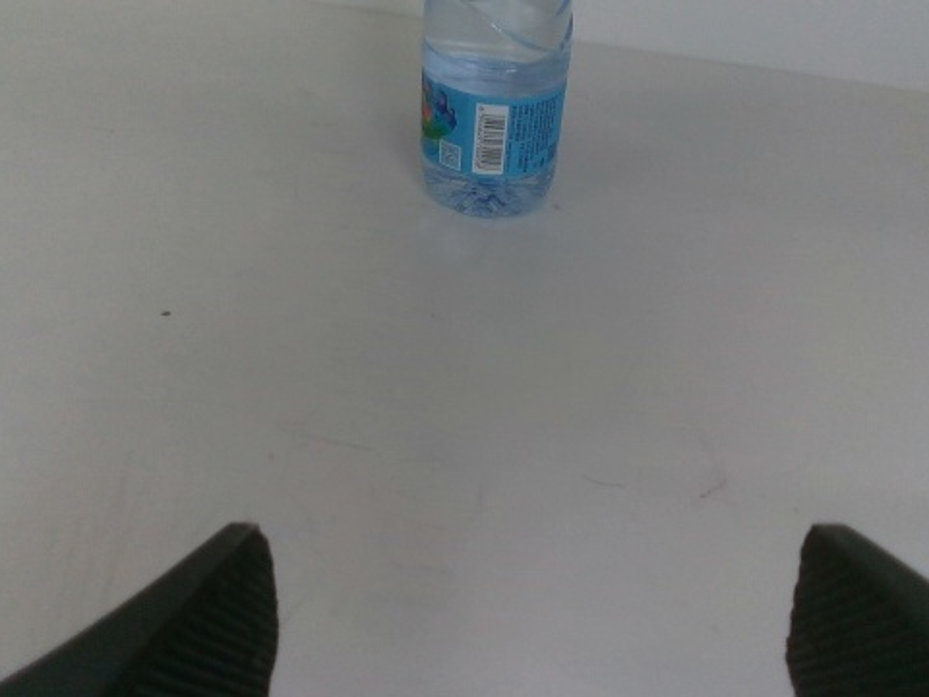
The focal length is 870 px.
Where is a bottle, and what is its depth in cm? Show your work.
Position in the image: (496, 49)
Endpoints: (422, 108), (562, 108)
Size in the image = 562 - 422 = 140 px
Physical size ≈ 6.1 cm
Distance = focal length * physical size / size in the image = 870 * 6.1 / 140 = 37.9 cm
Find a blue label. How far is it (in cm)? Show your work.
Position in the image: (486, 134)
Endpoints: (422, 124), (561, 132)
Size in the image = sqrt((561 - 422)^2 + (132 - 124)^2) = 139 px
Physical size ≈ 6.2 cm
Distance = focal length * physical size / size in the image = 870 * 6.2 / 139 = 38.8 cm
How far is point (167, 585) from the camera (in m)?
0.095
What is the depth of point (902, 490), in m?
0.301
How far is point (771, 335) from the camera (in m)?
0.358
